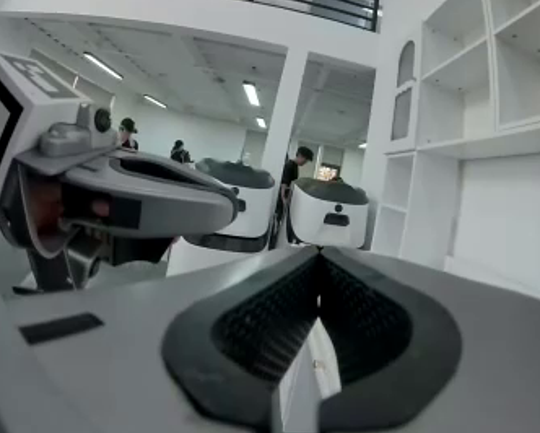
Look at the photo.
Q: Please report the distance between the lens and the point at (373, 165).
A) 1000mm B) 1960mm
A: B
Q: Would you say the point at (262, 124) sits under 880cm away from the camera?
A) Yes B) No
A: A
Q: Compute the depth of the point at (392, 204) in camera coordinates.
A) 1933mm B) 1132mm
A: B
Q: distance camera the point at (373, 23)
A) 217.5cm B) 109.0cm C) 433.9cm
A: A
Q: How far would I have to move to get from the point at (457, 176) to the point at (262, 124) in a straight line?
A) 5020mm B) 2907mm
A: A
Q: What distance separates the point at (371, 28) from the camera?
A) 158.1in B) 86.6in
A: B
